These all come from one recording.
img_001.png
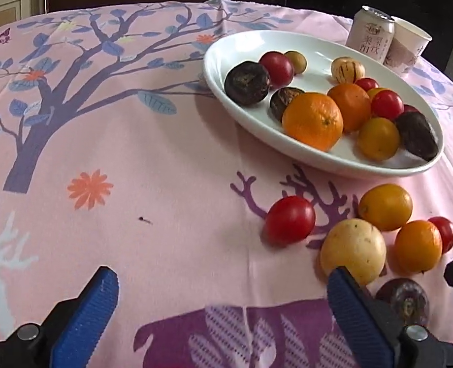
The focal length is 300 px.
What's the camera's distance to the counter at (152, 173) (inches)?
8.2 inches
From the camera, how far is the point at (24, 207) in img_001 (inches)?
6.8 inches
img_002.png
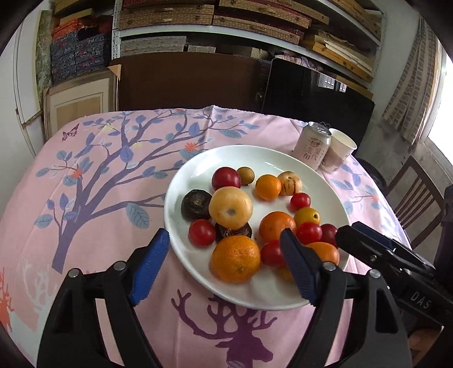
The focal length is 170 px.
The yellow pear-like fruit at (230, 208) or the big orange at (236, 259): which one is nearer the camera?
the big orange
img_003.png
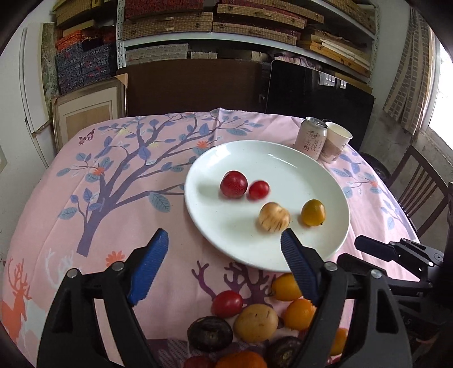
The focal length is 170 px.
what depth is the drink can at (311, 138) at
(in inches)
12.6 inches
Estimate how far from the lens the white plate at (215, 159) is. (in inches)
11.6 inches
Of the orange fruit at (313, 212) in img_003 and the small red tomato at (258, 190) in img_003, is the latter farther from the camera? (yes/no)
yes
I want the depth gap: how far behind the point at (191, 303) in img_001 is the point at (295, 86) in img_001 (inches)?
6.1 inches
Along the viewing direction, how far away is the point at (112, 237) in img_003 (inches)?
7.7 inches
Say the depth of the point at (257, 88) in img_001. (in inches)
10.0 inches
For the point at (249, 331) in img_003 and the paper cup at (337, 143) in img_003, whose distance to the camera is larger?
the paper cup at (337, 143) in img_003
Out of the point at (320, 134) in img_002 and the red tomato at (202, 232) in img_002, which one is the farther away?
the point at (320, 134) in img_002
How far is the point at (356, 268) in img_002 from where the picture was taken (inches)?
7.3 inches
